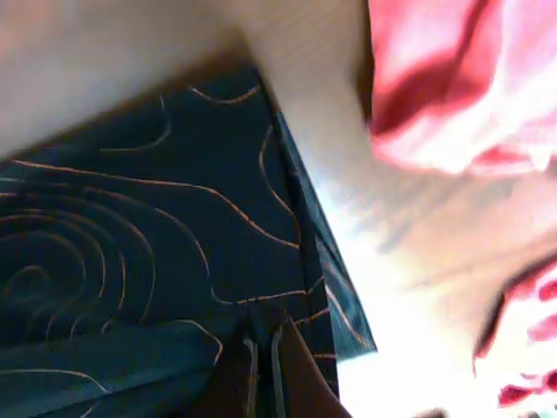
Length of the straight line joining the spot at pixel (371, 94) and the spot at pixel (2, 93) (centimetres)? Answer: about 16.0 cm
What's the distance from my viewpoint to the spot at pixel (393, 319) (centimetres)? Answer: about 26.3 cm
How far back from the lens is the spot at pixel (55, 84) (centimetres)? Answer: about 15.0 cm
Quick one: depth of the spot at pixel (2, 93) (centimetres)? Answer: about 14.8 cm
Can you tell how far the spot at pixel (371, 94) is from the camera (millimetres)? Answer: about 179 mm
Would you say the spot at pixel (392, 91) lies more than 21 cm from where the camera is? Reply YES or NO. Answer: NO
